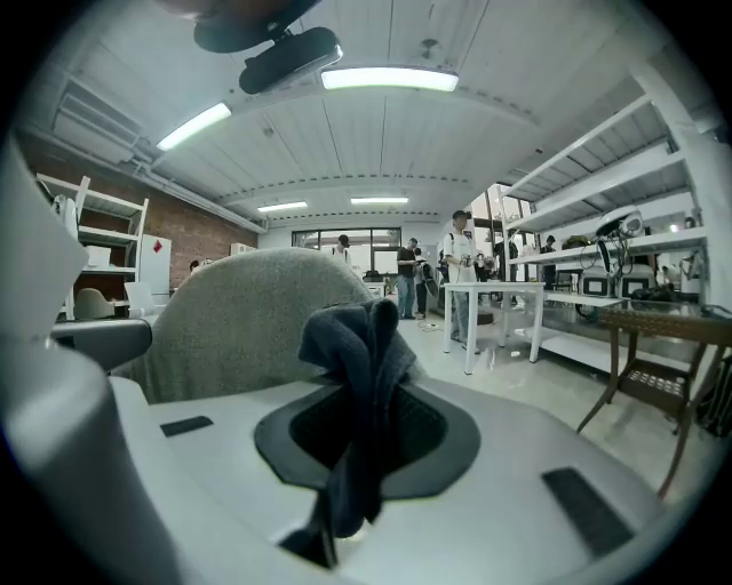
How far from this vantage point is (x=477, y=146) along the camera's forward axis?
6.711 ft

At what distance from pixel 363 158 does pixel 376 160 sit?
0.250m

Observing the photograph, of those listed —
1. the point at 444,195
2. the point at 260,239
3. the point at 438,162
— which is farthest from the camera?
the point at 260,239

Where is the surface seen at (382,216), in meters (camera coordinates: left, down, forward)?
(-0.382, -2.044, 4.911)

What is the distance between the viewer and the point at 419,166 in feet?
9.128

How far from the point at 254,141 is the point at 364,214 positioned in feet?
11.248

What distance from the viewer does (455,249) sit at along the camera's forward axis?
1902mm

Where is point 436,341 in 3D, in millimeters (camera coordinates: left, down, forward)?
(-913, 764, 2222)

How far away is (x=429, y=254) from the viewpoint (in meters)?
4.793

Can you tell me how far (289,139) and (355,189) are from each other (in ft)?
6.105

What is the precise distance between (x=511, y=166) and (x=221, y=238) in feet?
21.776

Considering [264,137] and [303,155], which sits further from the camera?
[303,155]

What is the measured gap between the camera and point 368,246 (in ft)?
16.614

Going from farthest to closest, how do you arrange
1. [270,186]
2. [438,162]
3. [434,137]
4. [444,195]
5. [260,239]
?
1. [260,239]
2. [444,195]
3. [270,186]
4. [438,162]
5. [434,137]

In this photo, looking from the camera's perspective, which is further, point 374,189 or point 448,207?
point 448,207

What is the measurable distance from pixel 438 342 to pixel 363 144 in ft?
10.298

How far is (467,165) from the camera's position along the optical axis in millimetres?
2560

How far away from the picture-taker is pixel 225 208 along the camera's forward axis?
3.472m

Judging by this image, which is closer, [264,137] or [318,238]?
[264,137]

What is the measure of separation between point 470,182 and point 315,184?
10.937 ft

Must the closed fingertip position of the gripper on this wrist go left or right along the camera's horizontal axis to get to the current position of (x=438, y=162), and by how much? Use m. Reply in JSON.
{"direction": "right", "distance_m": 1.257}

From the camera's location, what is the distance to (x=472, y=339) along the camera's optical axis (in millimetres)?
1223

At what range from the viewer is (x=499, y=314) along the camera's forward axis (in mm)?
3066

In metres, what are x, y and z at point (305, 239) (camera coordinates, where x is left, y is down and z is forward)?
(1.909, -1.383, 4.919)

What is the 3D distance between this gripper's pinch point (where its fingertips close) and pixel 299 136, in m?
3.076

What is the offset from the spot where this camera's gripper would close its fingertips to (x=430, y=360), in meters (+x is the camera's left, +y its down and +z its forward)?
(-0.636, 0.724, 1.542)

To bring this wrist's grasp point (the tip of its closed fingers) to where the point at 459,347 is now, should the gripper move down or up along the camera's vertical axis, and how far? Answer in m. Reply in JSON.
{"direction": "down", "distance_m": 0.699}
